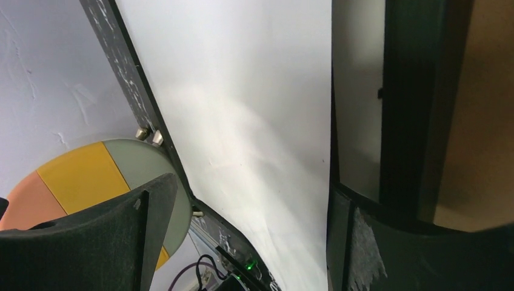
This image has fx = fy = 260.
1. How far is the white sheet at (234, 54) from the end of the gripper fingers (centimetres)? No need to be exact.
Around 9 cm
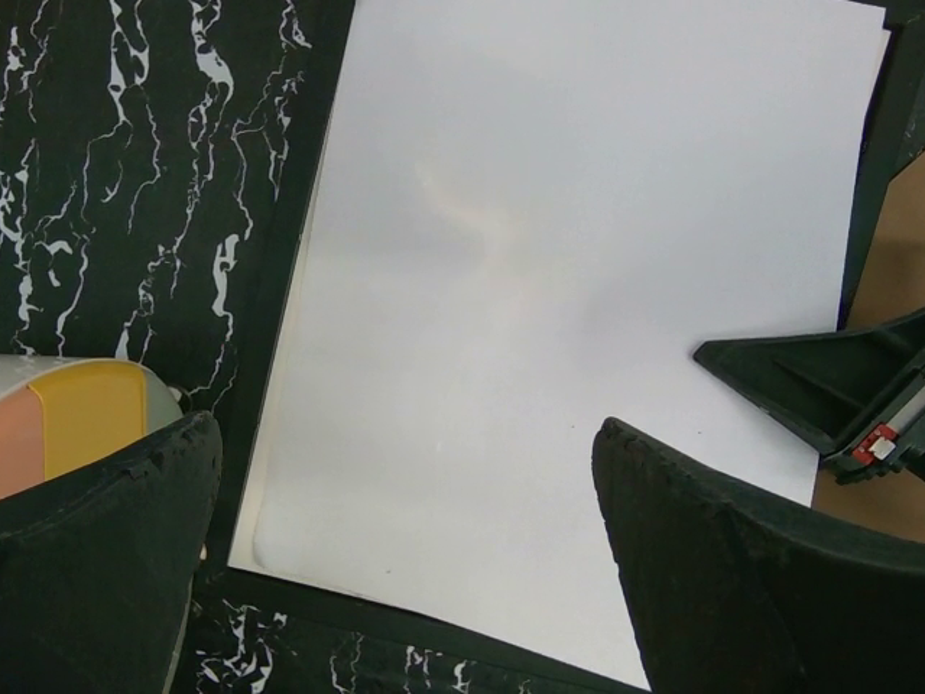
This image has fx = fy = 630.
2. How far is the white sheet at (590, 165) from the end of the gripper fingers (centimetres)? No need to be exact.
Around 29 cm
